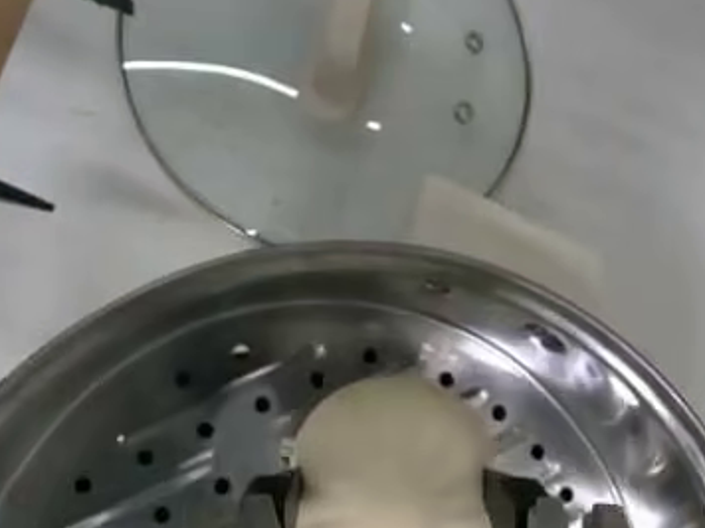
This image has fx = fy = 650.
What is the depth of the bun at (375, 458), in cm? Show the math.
Real span: about 6.8 cm
Edges: (296, 458), (490, 458)
Span in the image = 490 - 296 = 194 px
Distance from the camera = focal length * real span / span in the image = 650 * 6.8 / 194 = 22.8 cm
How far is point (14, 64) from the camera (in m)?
0.402
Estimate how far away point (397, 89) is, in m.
0.446
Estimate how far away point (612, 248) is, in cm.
46.8
